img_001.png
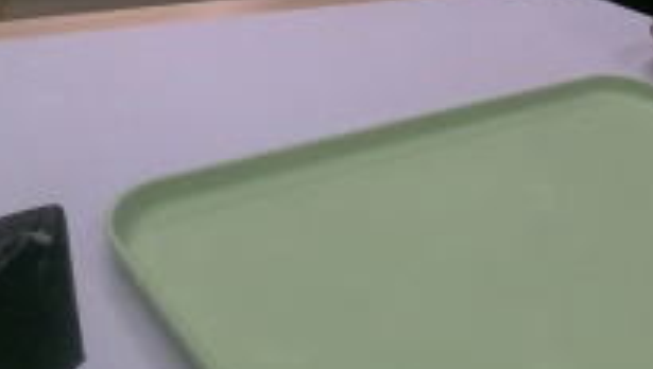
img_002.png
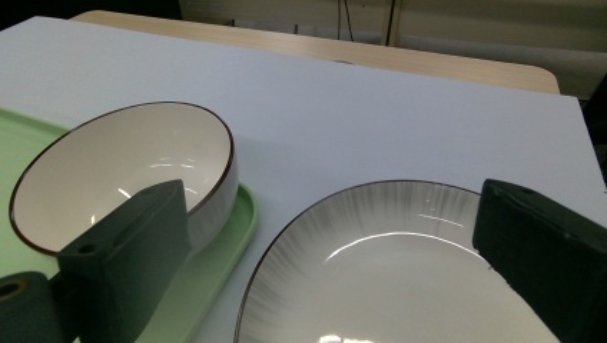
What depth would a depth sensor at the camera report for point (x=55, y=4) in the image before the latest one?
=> Estimated at 151.9cm.
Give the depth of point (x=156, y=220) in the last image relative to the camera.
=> Somewhere near 7.2cm.
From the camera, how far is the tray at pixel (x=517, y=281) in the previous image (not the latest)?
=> Roughly 27.8cm from the viewpoint.
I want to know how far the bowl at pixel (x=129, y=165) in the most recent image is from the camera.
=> 22.0cm from the camera.
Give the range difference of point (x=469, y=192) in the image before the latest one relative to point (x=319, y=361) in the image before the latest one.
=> Point (x=469, y=192) in the image before the latest one is 10.2cm farther back.
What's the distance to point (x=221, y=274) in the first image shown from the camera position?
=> I'd estimate 26.2cm.
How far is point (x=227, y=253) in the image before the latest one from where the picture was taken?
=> About 27.5cm from the camera.
